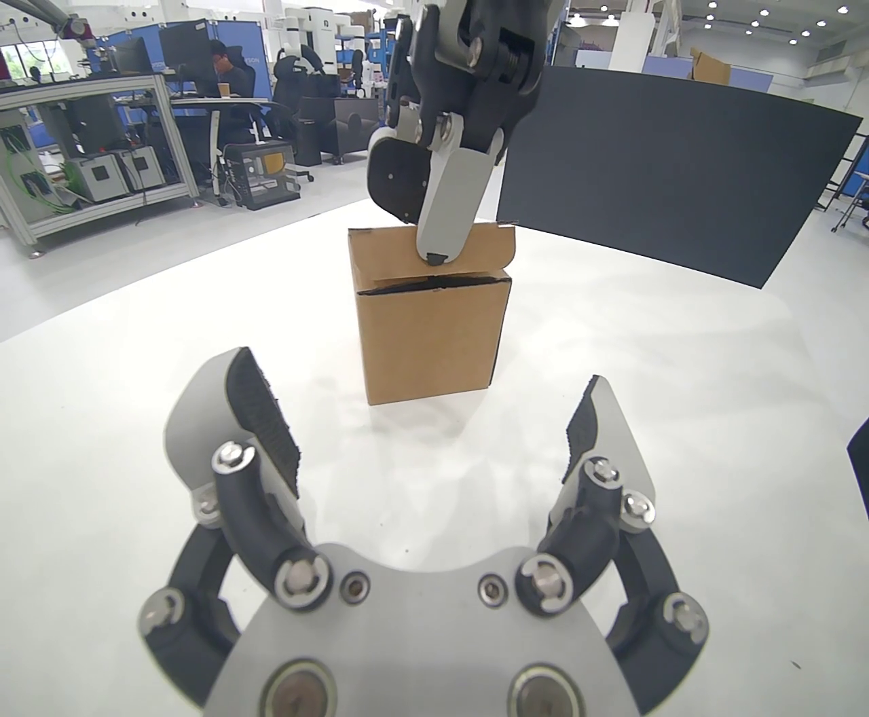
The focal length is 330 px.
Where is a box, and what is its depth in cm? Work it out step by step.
Location: (430, 324)
Endpoints: (358, 317), (505, 306)
Apparent size = √((505 - 358)² + (317 - 306)²) = 147 px
Actual size ≈ 8.4 cm
Distance from the camera = focal length · actual size / apparent size = 330 · 8.4 / 147 = 18.9 cm
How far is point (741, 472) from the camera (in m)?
0.175
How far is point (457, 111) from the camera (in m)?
0.114
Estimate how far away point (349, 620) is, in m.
0.052
